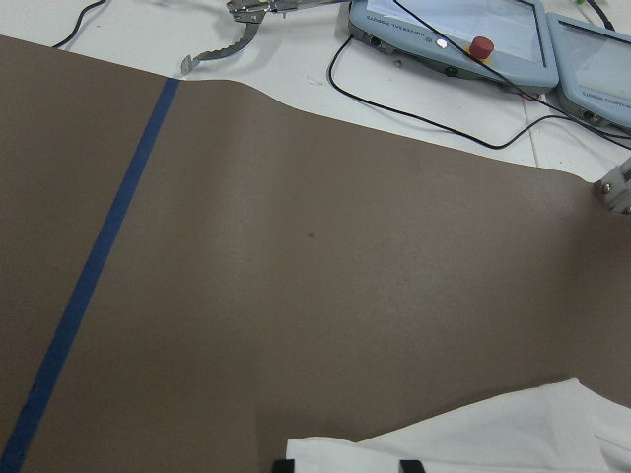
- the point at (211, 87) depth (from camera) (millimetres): 359
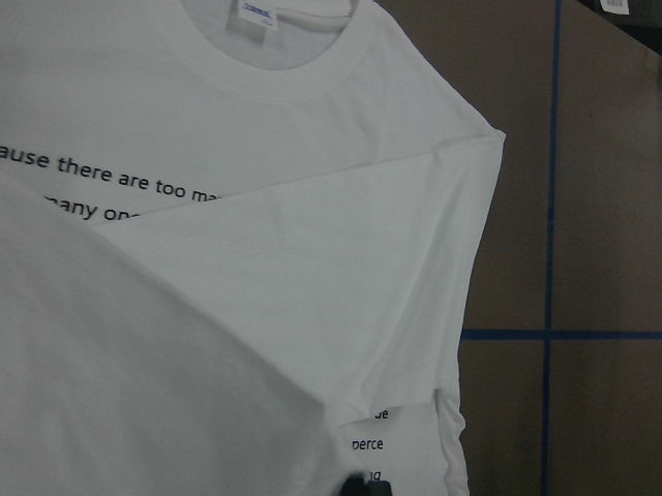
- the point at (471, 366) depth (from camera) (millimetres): 446
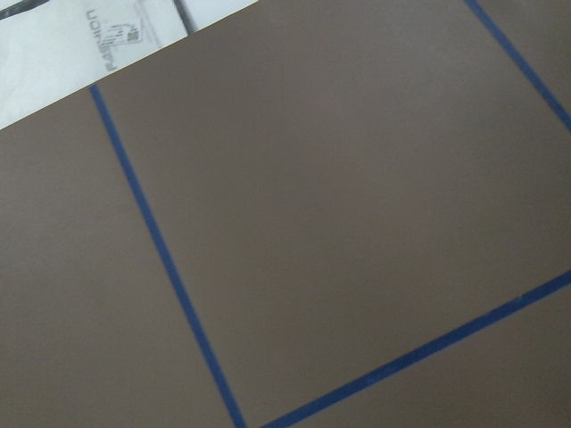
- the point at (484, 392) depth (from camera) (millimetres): 344
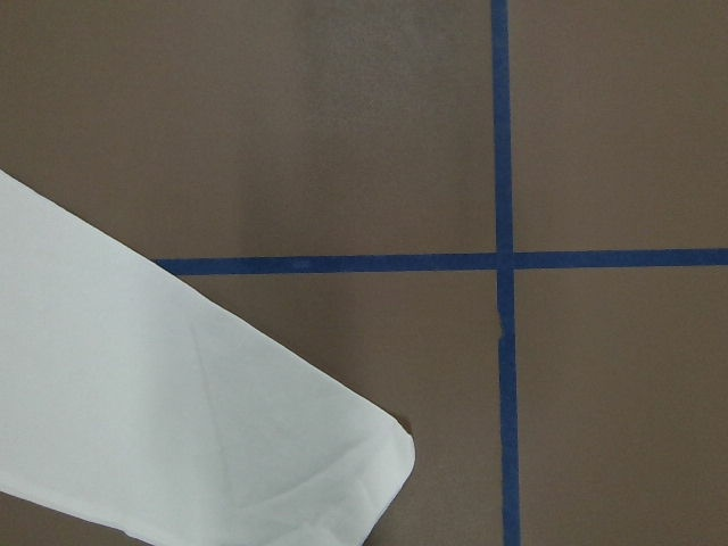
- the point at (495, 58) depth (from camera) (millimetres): 316
